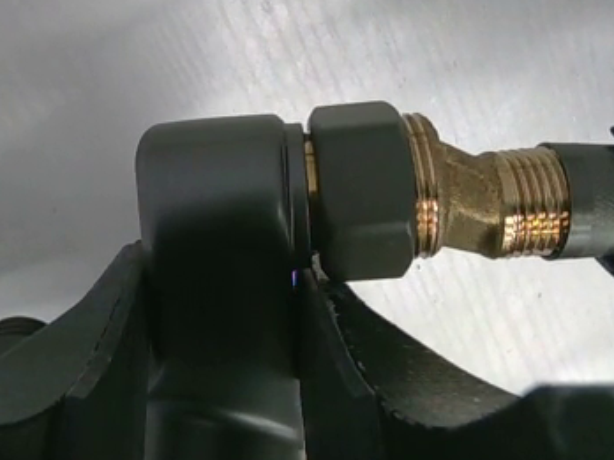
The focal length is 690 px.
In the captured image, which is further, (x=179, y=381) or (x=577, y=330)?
(x=577, y=330)

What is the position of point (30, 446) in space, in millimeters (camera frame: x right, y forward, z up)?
(-23, 57, -18)

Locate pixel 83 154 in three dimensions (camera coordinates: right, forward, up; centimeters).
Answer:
(-6.2, 18.7, 2.1)

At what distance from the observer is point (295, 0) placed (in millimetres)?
179

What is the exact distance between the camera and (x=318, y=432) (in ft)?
0.37

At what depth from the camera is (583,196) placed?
0.414ft

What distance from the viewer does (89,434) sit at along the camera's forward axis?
7.8 centimetres

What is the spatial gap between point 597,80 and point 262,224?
0.491 ft

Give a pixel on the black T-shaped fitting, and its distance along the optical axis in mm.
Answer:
(219, 281), 120 mm

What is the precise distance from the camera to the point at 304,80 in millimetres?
193

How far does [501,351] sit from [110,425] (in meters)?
0.22

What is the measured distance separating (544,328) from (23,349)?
23.4 centimetres

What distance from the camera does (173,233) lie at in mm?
117

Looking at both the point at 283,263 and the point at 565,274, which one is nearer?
the point at 283,263

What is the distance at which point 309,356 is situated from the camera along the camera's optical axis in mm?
126

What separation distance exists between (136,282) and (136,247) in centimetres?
2.2

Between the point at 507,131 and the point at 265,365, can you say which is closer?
the point at 265,365

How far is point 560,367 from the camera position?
301 millimetres
